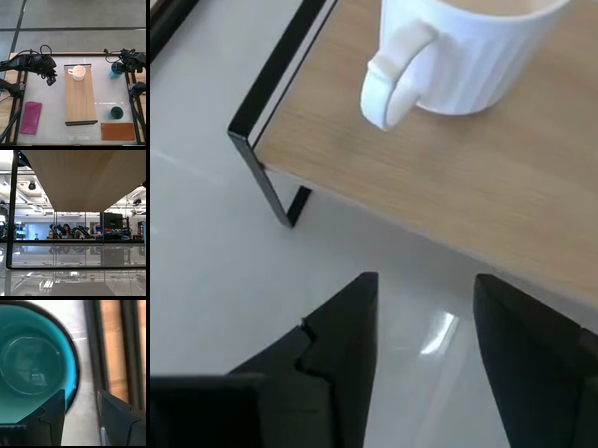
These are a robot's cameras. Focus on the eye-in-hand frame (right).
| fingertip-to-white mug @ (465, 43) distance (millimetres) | 114 |
